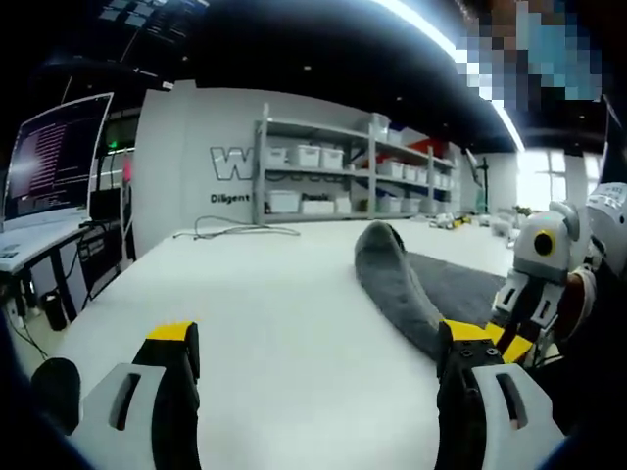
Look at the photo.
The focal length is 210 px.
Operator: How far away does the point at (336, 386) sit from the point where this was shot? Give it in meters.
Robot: 0.14 m
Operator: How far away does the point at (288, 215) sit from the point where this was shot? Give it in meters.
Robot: 2.45 m
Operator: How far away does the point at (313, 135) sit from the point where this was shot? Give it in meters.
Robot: 2.67 m
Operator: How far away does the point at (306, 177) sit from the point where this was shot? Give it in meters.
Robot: 3.02 m
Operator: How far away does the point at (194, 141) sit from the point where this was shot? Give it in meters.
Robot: 2.21 m
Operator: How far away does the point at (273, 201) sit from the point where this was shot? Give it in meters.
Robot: 2.48 m
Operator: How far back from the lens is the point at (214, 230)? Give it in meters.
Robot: 0.94 m
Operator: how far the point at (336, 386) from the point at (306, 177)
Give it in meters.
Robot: 3.05 m
